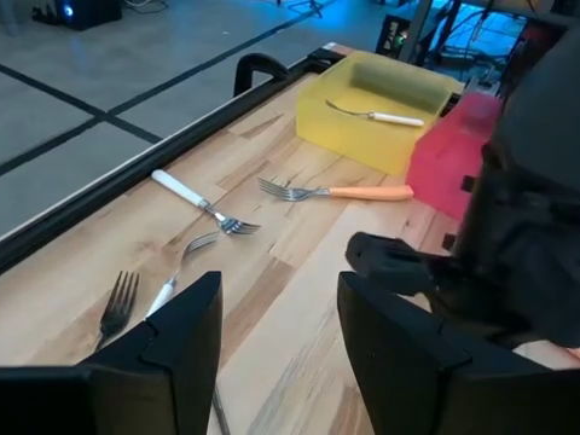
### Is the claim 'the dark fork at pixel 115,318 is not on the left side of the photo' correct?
No.

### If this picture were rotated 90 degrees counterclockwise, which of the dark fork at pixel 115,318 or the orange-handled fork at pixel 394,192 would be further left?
The orange-handled fork.

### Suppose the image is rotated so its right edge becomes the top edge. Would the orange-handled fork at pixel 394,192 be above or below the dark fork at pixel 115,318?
Above.

